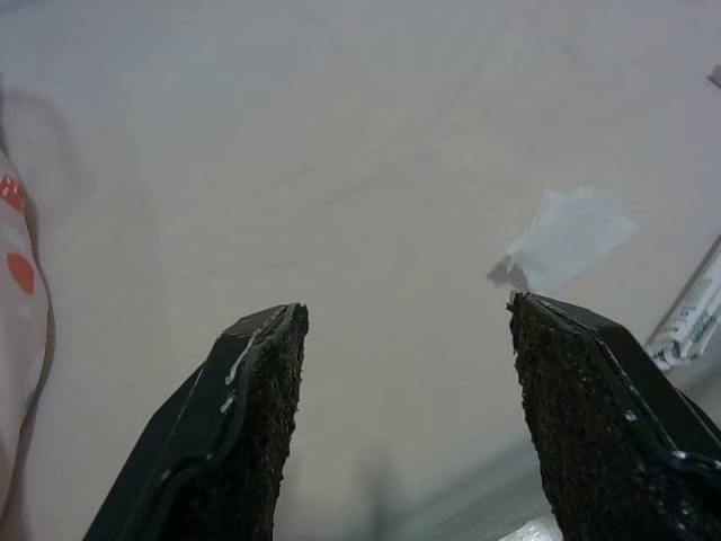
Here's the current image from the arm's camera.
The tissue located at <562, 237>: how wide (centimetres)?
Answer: It's about 5.8 cm across.
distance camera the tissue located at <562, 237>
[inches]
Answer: About 13.5 in.
